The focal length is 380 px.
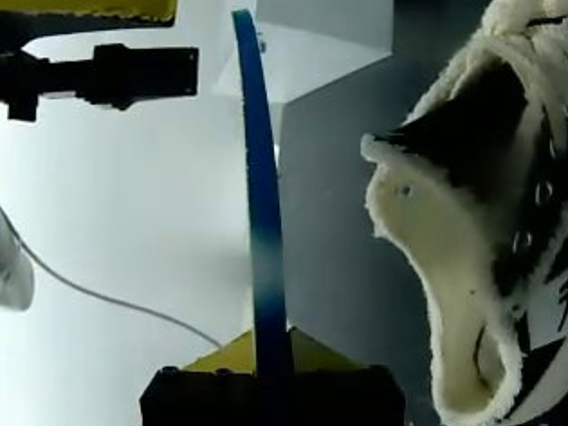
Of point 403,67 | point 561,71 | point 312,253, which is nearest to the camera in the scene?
point 561,71

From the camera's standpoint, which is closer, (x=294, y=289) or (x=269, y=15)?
(x=269, y=15)

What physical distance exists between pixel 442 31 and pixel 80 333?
0.960 metres

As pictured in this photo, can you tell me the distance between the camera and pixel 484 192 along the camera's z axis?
4.05 inches

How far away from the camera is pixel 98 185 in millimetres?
810

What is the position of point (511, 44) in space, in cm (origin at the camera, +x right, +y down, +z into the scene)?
(8.5, -6.1, 11.3)

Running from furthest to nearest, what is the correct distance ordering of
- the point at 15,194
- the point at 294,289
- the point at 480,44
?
the point at 15,194 > the point at 294,289 > the point at 480,44

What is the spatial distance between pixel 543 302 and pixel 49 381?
42.96 inches

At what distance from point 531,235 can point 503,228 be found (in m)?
0.014

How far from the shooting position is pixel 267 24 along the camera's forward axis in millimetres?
309

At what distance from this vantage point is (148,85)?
0.144 meters

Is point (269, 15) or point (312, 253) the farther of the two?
point (312, 253)

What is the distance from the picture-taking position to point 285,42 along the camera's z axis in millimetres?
354

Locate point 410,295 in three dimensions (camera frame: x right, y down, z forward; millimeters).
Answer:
(105, 69, 300)

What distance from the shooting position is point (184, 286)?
88.9 centimetres

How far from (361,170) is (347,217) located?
0.194 feet

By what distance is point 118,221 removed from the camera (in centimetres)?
83.1

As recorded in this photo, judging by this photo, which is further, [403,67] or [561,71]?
[403,67]

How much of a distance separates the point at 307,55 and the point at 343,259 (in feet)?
0.759

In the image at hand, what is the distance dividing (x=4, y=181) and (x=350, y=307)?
2.778 ft

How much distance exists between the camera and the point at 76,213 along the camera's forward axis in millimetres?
803

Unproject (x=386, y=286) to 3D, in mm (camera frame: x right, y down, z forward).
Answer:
(94, 67, 336)

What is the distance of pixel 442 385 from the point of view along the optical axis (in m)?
0.184
